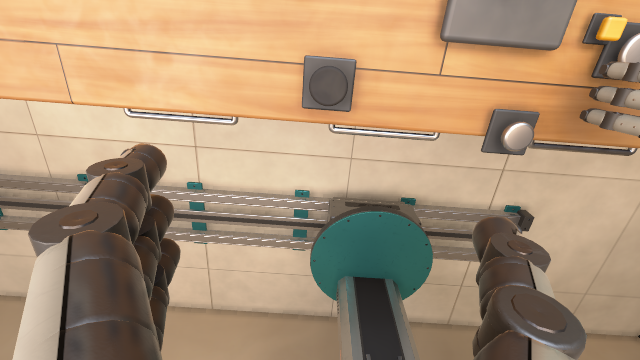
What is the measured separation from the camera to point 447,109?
14.53 inches

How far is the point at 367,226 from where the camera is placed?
999 mm

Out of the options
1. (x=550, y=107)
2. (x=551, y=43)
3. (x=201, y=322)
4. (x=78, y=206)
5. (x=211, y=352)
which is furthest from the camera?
(x=201, y=322)

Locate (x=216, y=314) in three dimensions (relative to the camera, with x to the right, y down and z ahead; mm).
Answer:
(-513, 666, 1487)

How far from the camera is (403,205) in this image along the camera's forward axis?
1145 millimetres

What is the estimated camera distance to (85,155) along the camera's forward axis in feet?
3.85

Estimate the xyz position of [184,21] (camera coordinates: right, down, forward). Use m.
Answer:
(-0.150, -0.175, 0.332)

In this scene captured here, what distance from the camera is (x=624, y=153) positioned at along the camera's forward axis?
2.078ft

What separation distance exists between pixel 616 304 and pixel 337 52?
196.8 centimetres

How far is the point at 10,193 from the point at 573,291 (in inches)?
100.51

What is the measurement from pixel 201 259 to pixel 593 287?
1.85 metres

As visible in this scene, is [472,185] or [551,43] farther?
[472,185]

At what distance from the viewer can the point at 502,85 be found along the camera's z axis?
35.6 centimetres

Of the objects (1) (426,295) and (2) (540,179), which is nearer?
(2) (540,179)

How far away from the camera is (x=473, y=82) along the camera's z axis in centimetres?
35.5

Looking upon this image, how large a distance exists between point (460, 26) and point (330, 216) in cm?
78.9

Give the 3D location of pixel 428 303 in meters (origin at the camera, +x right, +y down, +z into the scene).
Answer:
(0.535, 0.609, 1.480)

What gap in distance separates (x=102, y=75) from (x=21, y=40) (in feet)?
0.29

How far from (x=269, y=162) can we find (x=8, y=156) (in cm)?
102.7

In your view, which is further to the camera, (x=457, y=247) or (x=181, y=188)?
(x=457, y=247)

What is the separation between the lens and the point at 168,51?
13.59 inches

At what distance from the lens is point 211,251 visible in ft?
4.47

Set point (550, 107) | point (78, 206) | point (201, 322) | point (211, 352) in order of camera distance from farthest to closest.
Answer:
point (201, 322) → point (211, 352) → point (550, 107) → point (78, 206)
